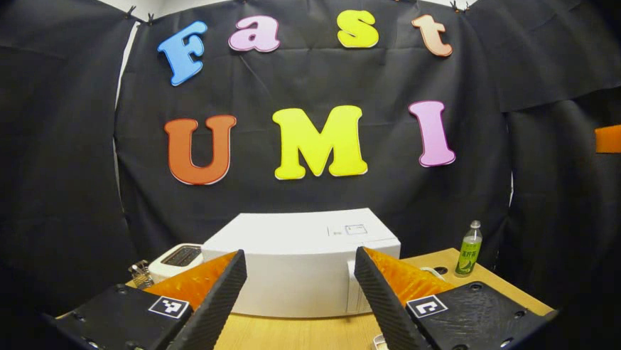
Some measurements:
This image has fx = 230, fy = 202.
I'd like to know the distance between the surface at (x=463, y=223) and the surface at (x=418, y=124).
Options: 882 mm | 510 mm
510 mm
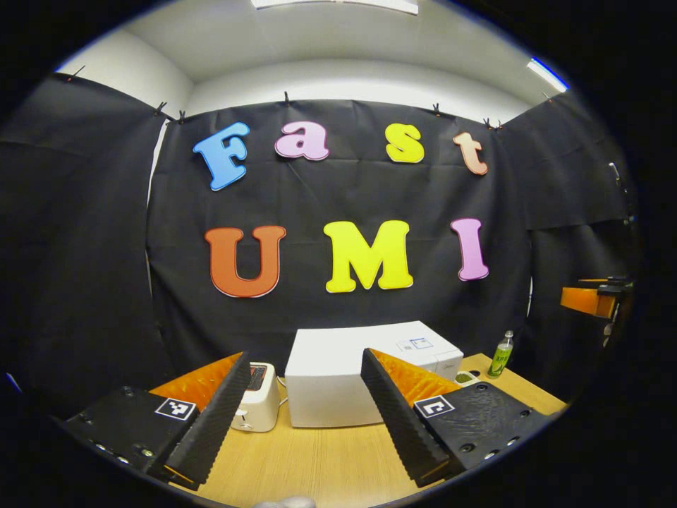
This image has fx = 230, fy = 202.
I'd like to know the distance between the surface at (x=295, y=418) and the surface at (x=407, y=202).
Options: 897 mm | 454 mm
897 mm
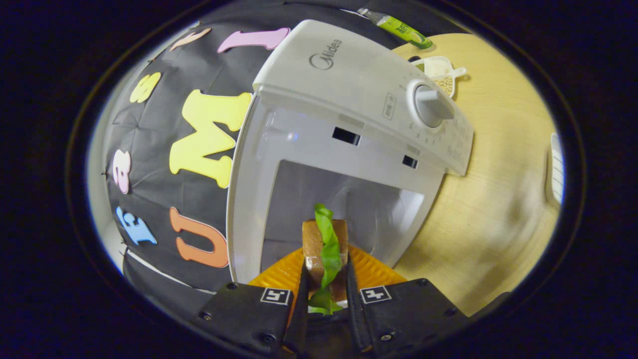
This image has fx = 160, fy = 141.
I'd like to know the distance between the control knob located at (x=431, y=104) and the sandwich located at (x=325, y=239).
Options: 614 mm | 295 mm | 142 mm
142 mm
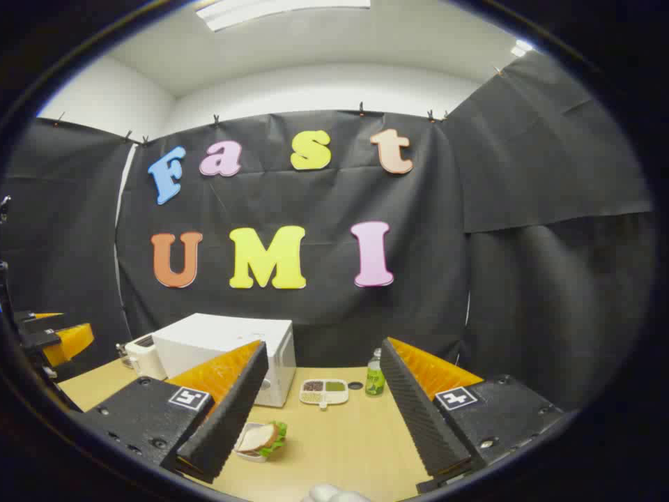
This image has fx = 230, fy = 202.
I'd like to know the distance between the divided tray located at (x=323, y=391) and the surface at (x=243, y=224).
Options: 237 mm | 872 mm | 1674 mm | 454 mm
872 mm
